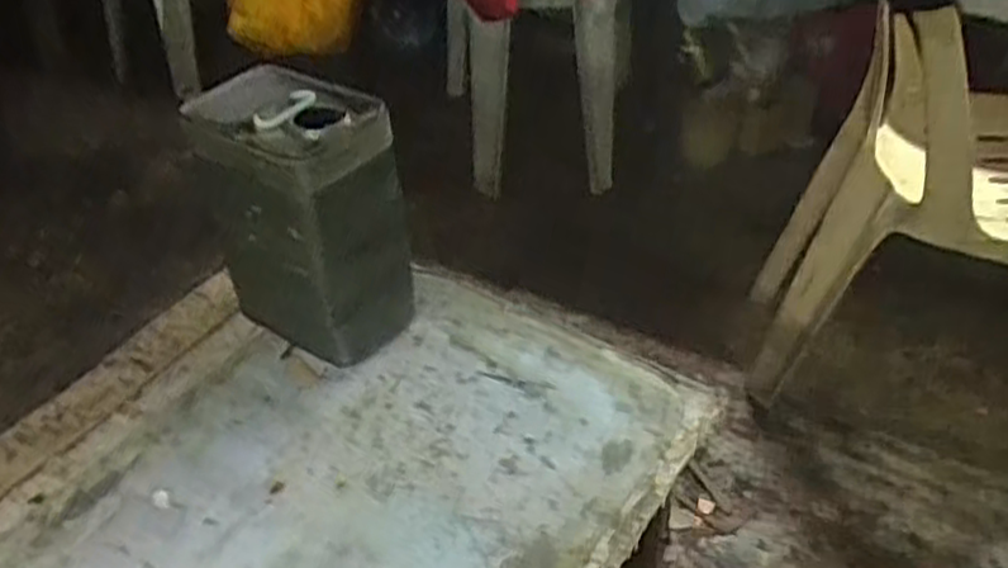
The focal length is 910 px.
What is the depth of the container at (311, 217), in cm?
84.3
